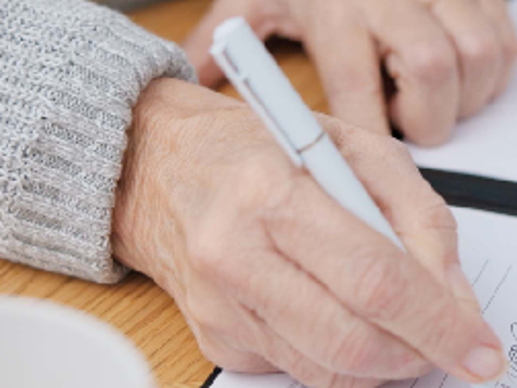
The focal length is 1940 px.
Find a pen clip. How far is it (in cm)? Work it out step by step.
Position in the image: (255, 103)
Edge pixels: (214, 48), (300, 165)
Size in the image = sqrt((300 - 214)**2 + (165 - 48)**2) = 145 px
Physical size ~ 4.0 cm
Depth = focal length * physical size / size in the image = 1940 * 4.0 / 145 = 53.5 cm
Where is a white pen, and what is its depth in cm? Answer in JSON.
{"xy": [300, 136], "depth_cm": 55.2}
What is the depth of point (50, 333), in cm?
45.7
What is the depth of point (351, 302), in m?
0.547
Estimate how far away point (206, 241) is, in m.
0.570
